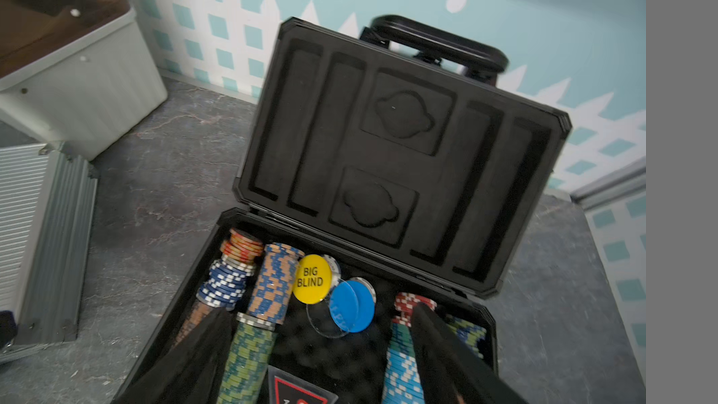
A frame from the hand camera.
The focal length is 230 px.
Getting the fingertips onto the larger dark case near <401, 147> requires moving 9.4 cm right, 1.8 cm up and 19.3 cm forward.
